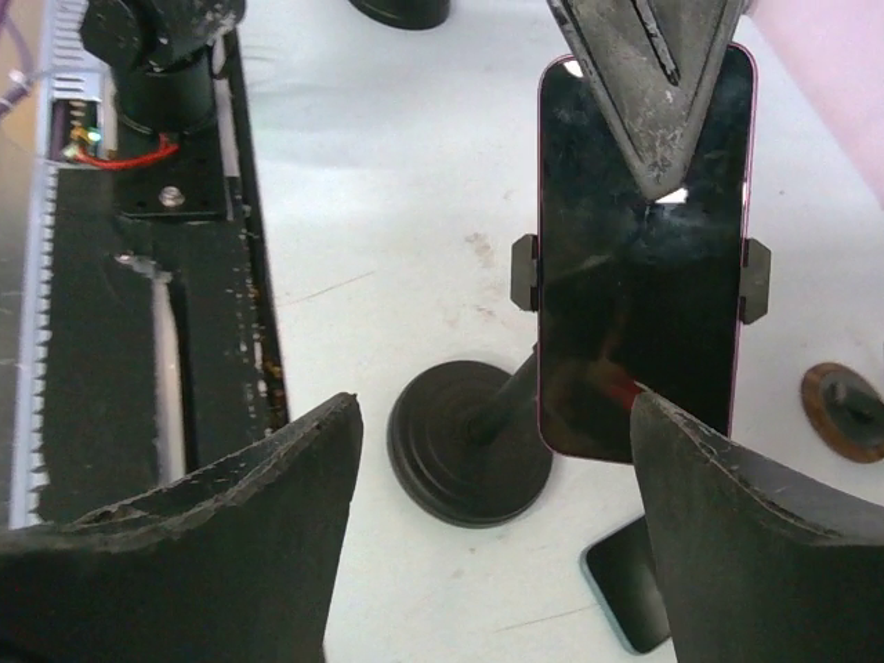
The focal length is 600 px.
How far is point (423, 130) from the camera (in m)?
0.537
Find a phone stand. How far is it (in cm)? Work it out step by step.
Location: (467, 449)
Opposite edges: (456, 362), (482, 526)
Size in the image = √((482 − 456)² + (526 − 362)²) = 166 px
Actual size ≈ 11.1 cm
Distance from the camera = focal length × actual size ÷ size in the image = 600 × 11.1 ÷ 166 = 40.1 cm
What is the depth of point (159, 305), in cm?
37.8
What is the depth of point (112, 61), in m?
0.369
